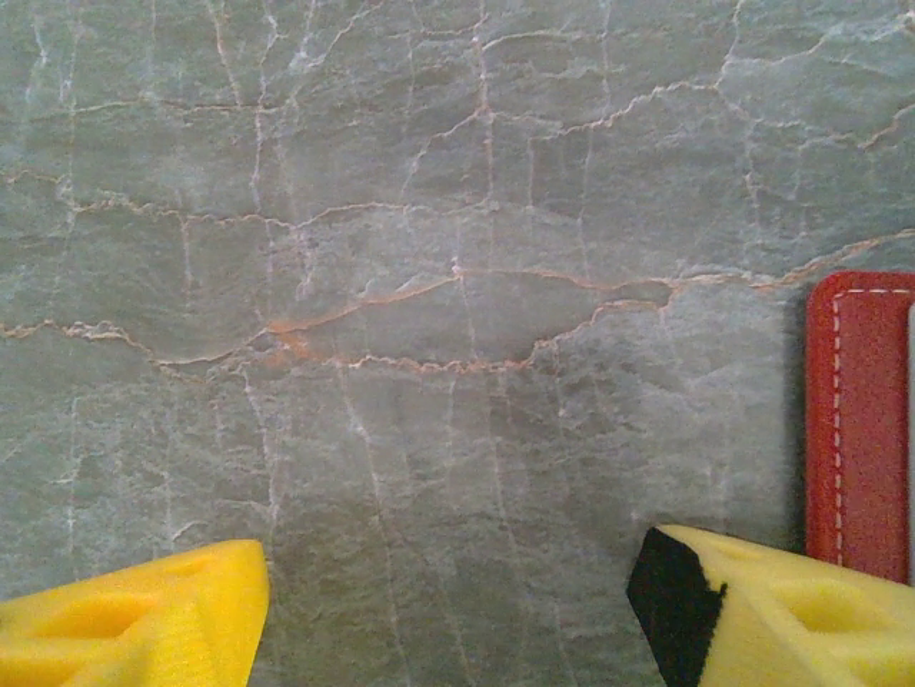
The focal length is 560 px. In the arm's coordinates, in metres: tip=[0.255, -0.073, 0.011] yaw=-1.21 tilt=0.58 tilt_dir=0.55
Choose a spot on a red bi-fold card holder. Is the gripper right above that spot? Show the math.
Red bi-fold card holder: at (855, 308)
Going straight down, the gripper lands at: (461, 547)
Offset right in the image ~ 0.063 m
Offset up in the image ~ 0.038 m
Image right, in the arm's axes = (cos(yaw), sin(yaw)) = (cos(-1.21), sin(-1.21)) = (0.353, -0.936)
Image up, in the arm's axes = (-sin(yaw), cos(yaw)) = (0.936, 0.353)
Move = offset right * image right + offset up * image up = 0.063 * (0.353, -0.936) + 0.038 * (0.936, 0.353) = (0.058, -0.046) m
New position = tip + move = (0.255, -0.073) + (0.058, -0.046) = (0.313, -0.119) m
Length of the move = sqrt(0.058**2 + (-0.046)**2) = 0.074 m
Lined up (within 0.02 m)? 0.074 >= 0.02, so no
